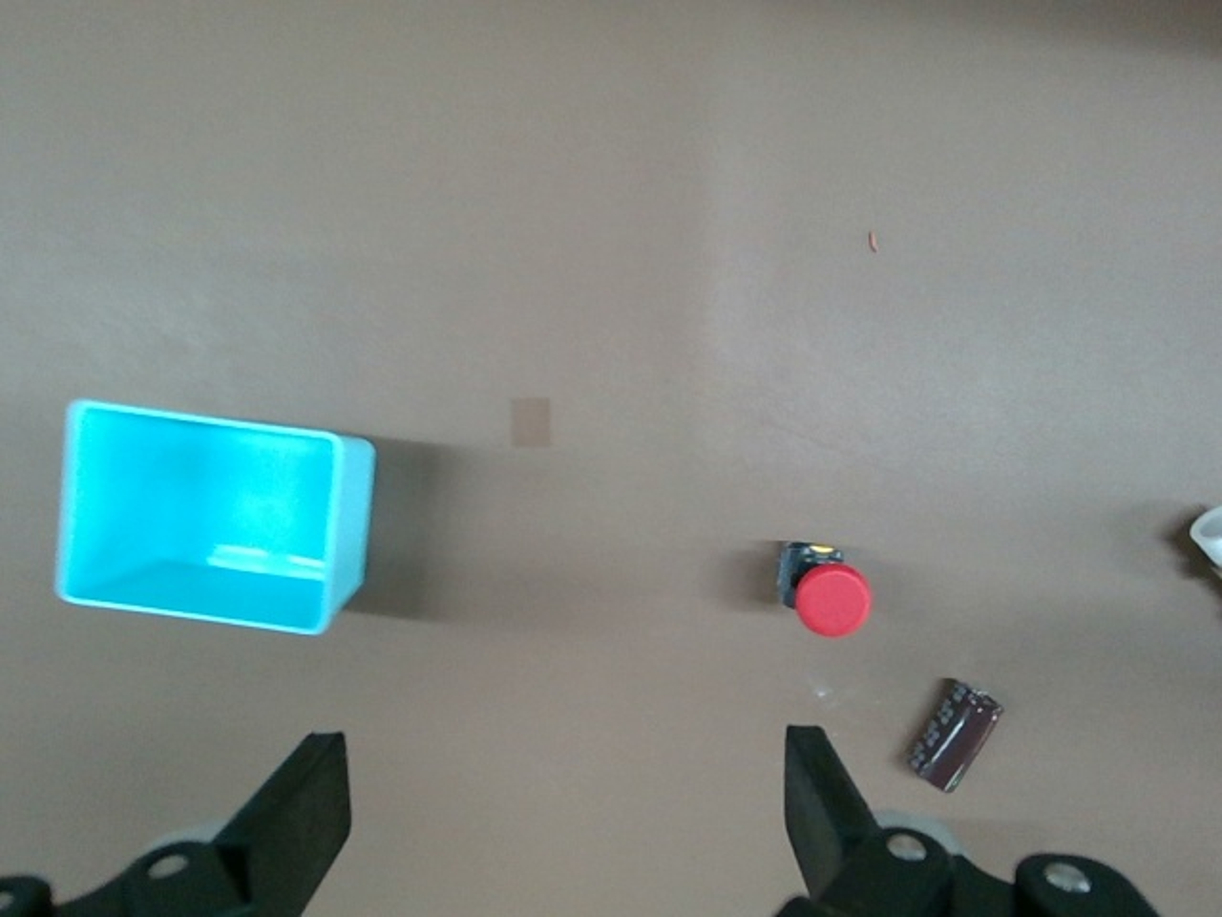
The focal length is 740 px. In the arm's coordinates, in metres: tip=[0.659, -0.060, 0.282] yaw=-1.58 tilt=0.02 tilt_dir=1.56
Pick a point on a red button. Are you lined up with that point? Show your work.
Red button: at (833, 593)
Where the gripper would land: (612, 527)
Gap right in the picture: about 0.114 m
Gap up in the picture: about -0.023 m
Picture right, in the arm's axes = (cos(yaw), sin(yaw)) = (cos(-1.58), sin(-1.58)) = (-0.009, -1.000)
Picture up, in the arm's axes = (-sin(yaw), cos(yaw)) = (1.000, -0.009)
Move = gap right * picture right + gap up * picture up = 0.114 * (-0.009, -1.000) + (-0.023) * (1.000, -0.009) = (-0.024, -0.114) m
New position = tip + move = (0.659, -0.060) + (-0.024, -0.114) = (0.635, -0.174) m
Length of the move = sqrt((-0.024)^2 + (-0.114)^2) = 0.116 m
Lined up (within 0.02 m)? 0.116 >= 0.02, so no
